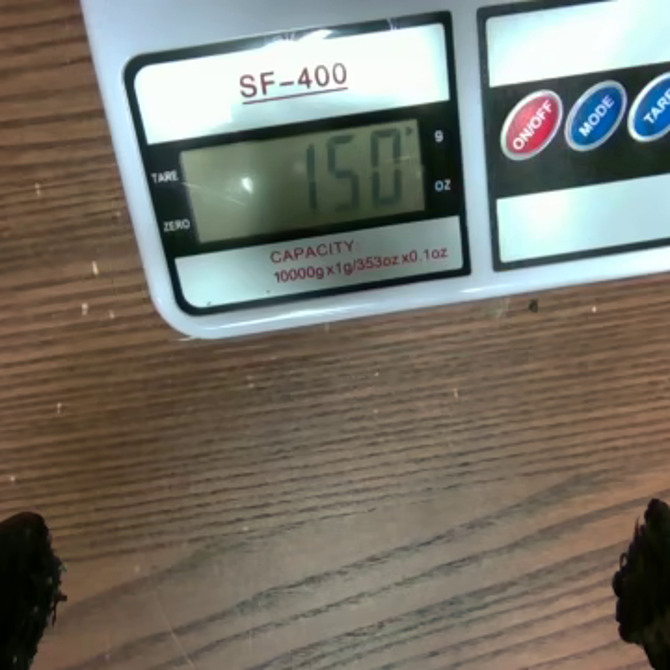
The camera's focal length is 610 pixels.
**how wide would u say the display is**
0.020 m

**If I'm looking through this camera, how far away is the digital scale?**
0.131 m

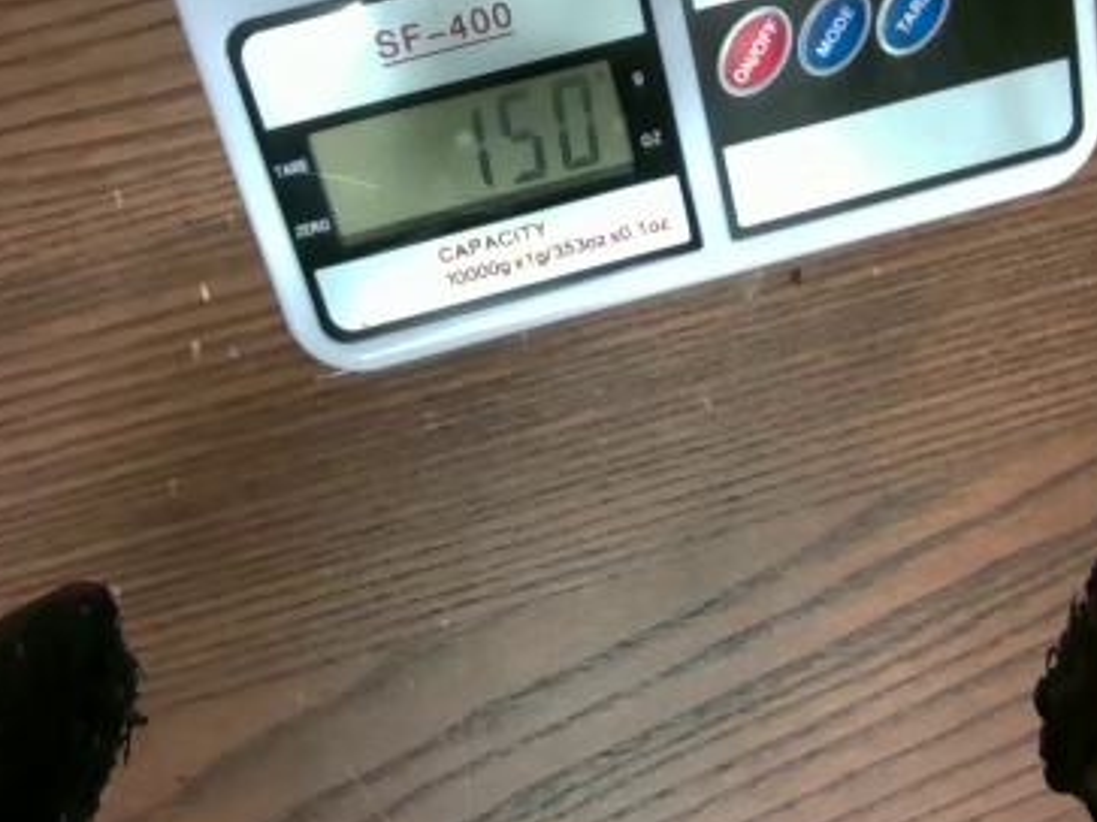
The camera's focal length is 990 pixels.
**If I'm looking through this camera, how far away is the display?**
0.165 m

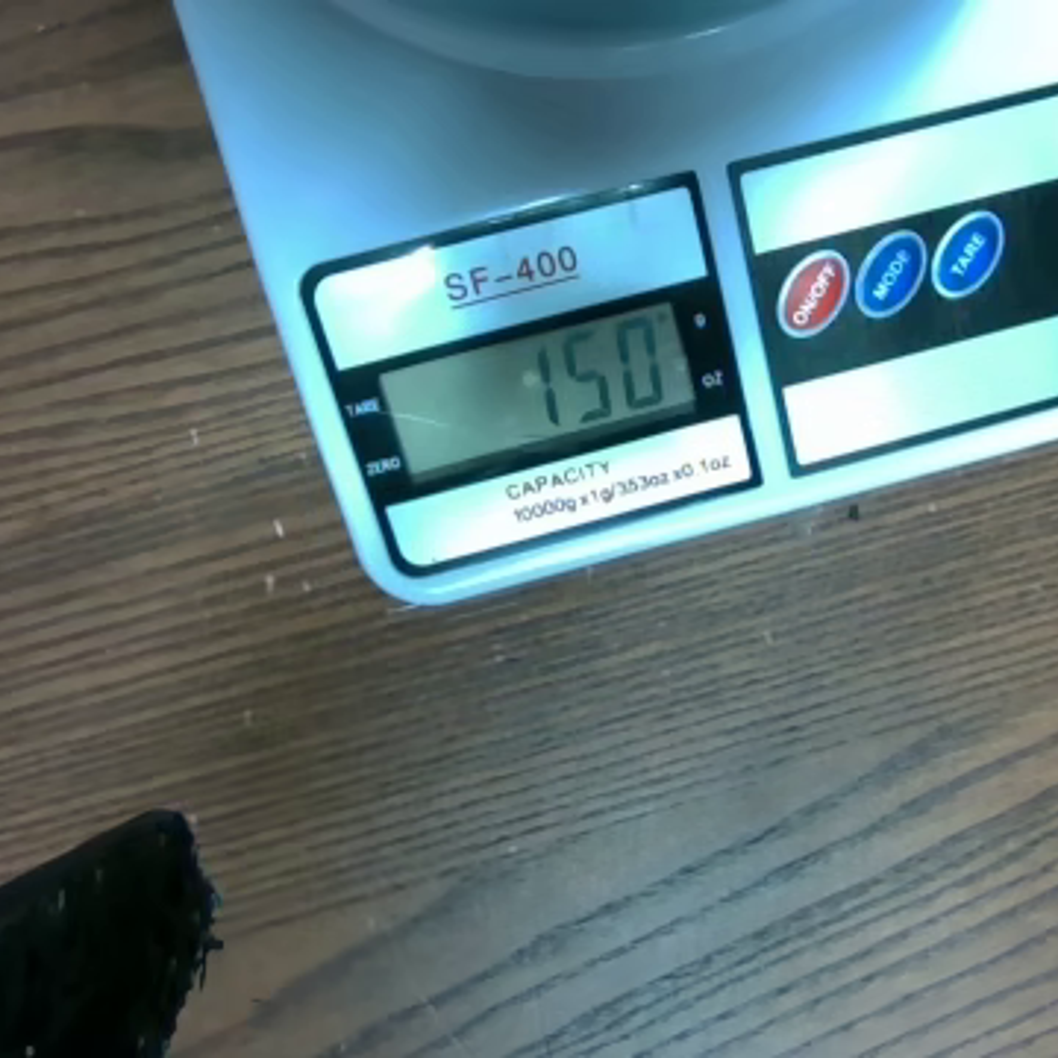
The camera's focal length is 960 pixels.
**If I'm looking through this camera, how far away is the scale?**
0.162 m

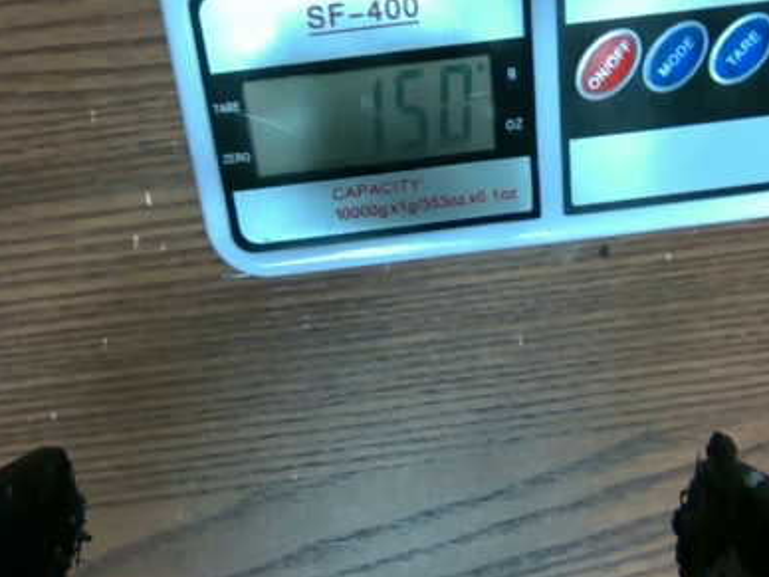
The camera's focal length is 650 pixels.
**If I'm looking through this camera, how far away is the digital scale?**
0.134 m

